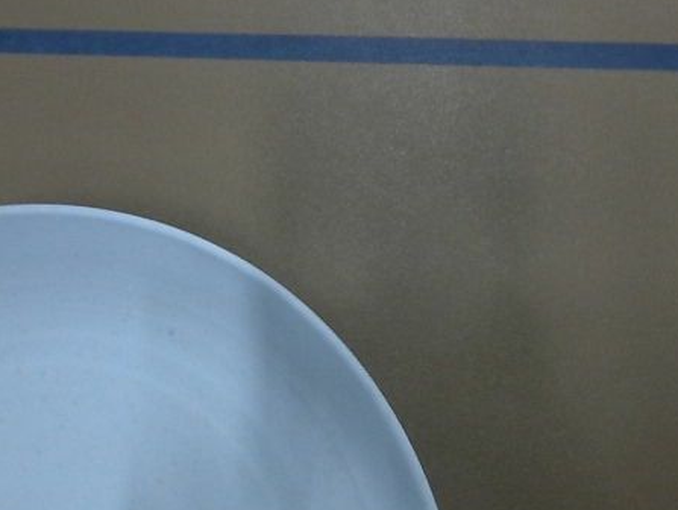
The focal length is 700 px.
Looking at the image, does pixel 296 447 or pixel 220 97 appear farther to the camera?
pixel 220 97

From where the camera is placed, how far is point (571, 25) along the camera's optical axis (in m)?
0.24

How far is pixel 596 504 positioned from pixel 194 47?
19.1cm

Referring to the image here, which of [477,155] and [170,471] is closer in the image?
[170,471]

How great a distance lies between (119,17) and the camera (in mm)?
247

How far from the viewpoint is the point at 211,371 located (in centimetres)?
19.7

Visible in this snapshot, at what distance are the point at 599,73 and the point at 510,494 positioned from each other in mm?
136

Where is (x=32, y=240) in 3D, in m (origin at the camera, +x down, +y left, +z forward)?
(-0.004, 0.086, 0.197)

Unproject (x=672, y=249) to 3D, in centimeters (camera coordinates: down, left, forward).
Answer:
(-0.2, -10.0, 21.0)

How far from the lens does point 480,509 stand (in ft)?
0.63

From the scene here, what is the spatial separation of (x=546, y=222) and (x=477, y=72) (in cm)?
5.6

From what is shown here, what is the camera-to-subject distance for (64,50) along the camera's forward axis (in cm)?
24.4

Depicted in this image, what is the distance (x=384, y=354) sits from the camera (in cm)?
20.6

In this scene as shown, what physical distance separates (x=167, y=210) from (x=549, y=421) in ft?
0.43

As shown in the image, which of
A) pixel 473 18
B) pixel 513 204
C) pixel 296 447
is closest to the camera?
pixel 296 447

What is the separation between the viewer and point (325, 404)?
0.18 meters

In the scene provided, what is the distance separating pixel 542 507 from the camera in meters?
0.19

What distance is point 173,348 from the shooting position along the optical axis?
199 mm

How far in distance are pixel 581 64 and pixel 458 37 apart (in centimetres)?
4.1

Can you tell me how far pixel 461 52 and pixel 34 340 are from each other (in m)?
0.16

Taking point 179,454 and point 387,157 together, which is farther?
point 387,157

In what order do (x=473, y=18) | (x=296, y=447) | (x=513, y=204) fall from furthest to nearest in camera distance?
1. (x=473, y=18)
2. (x=513, y=204)
3. (x=296, y=447)

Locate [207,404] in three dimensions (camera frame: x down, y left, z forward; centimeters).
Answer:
(4.2, 3.7, 19.7)
